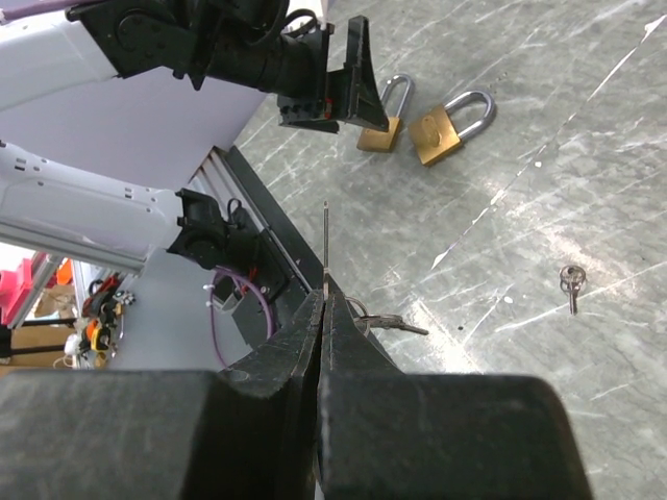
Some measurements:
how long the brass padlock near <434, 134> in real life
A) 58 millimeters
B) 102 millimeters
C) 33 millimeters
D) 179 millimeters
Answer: B) 102 millimeters
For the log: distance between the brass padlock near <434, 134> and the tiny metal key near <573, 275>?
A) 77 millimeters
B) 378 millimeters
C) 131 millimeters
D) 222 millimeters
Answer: D) 222 millimeters
